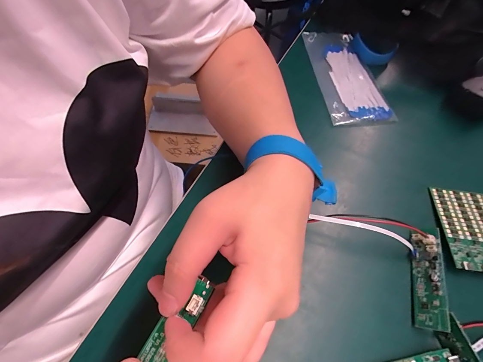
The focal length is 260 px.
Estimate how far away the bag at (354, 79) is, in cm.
34.0
